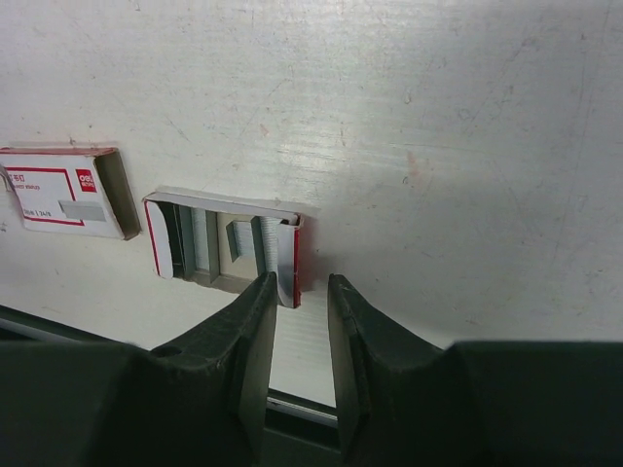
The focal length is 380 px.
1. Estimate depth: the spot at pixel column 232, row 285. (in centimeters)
16.8 cm
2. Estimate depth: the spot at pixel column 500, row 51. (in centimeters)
10.4 cm
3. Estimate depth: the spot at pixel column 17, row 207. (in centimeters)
18.6 cm
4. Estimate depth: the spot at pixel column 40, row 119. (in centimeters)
17.0 cm
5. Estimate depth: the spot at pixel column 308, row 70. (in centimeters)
12.3 cm
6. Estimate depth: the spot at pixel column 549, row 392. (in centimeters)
3.0 cm
